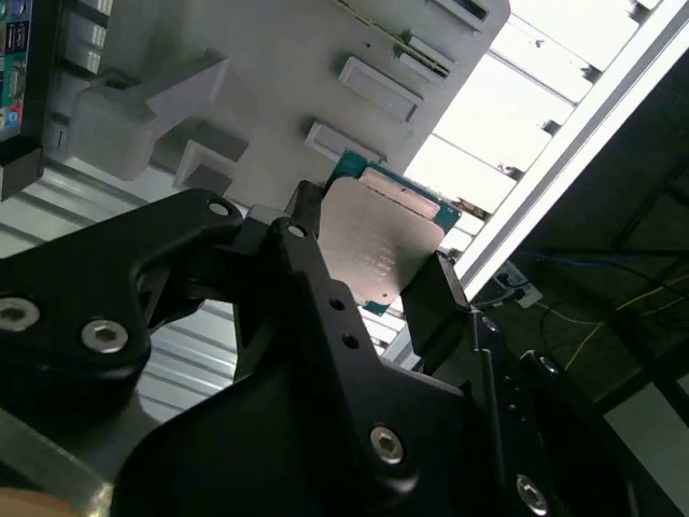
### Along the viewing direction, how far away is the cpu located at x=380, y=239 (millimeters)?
148 millimeters

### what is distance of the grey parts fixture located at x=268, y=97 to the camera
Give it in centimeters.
29.0 centimeters

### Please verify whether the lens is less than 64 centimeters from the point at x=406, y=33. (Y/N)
Y

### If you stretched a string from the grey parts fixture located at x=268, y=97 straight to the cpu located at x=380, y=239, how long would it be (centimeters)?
18.6 centimeters

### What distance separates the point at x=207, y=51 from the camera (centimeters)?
27.6 centimeters

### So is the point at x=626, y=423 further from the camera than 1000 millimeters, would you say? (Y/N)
Y

